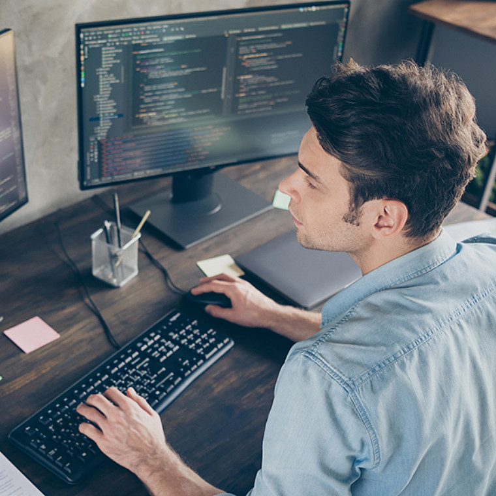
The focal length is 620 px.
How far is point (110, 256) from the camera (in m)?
1.397
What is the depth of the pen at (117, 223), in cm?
136.8
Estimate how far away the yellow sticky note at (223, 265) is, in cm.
146.0
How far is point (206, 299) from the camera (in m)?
1.327
